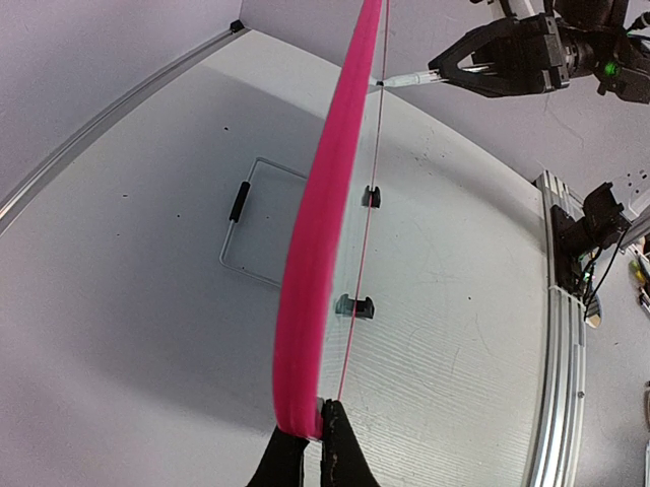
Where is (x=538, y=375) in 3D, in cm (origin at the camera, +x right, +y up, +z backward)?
(31.6, -19.7, -39.5)

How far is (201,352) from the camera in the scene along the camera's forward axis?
0.302 metres

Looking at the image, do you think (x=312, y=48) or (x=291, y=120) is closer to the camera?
(x=291, y=120)

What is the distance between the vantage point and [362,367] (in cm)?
34.0

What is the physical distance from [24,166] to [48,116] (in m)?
0.072

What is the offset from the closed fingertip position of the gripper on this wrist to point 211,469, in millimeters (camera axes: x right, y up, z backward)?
(-93, -153, -155)

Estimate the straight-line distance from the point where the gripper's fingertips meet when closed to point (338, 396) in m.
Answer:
0.248

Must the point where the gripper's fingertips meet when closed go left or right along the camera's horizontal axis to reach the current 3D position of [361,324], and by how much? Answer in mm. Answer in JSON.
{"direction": "right", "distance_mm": 48}

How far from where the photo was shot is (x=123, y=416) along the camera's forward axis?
248 mm

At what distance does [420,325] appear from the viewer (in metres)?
0.385

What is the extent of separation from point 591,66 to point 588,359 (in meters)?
0.449

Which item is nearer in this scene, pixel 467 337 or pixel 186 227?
pixel 186 227

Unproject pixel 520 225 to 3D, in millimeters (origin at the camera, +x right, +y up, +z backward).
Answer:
(365, 21, -545)

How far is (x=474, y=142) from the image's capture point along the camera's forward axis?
66.3 cm

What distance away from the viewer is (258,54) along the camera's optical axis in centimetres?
58.2

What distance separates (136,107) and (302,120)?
25.3 cm

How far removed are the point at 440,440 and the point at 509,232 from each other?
365mm

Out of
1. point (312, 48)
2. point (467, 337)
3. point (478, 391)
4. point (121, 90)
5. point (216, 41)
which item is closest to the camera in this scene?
point (478, 391)

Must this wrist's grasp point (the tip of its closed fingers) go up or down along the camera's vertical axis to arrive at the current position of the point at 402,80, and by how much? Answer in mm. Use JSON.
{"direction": "up", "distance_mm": 168}

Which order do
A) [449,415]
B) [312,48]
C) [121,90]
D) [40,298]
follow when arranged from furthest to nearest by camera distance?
[312,48]
[121,90]
[449,415]
[40,298]

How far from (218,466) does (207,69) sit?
564 mm

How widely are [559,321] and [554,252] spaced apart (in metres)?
0.136

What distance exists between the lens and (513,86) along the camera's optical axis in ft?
0.771

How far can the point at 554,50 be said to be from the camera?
202 mm

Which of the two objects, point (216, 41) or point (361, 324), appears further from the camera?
point (216, 41)

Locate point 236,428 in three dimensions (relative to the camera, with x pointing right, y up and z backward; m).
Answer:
(-0.073, -0.173, -0.275)

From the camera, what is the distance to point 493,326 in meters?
0.415
